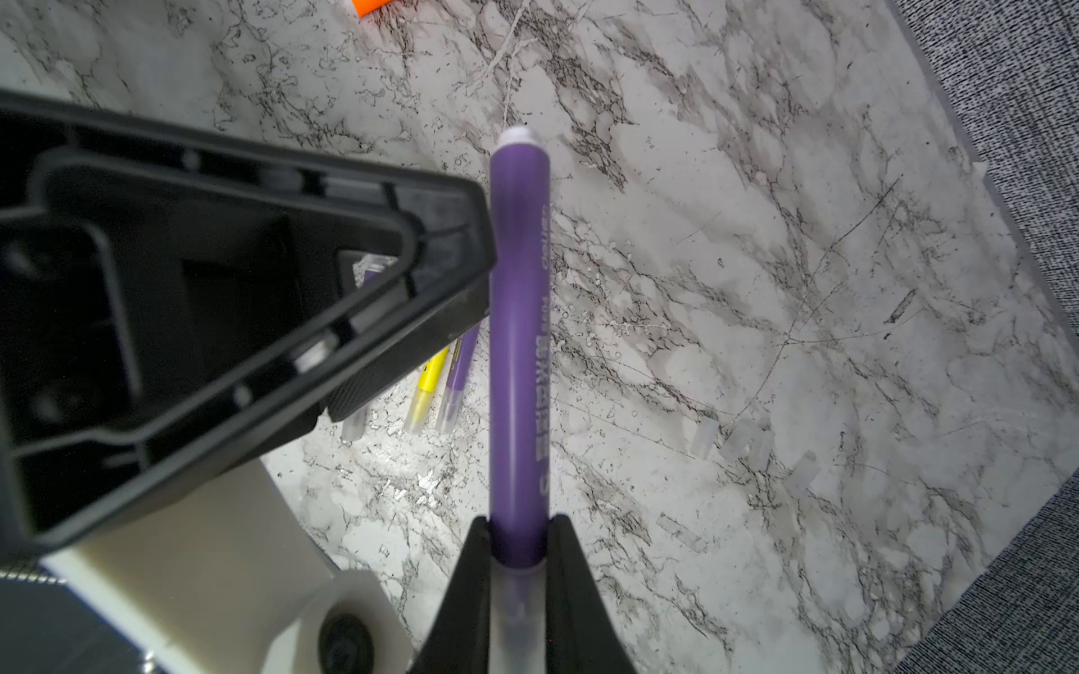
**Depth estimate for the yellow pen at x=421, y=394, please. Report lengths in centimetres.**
Somewhere near 30.7cm.

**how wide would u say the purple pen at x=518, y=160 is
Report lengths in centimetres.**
Close to 1.4cm.

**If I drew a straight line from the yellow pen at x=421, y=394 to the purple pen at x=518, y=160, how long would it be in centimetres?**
~24.8cm

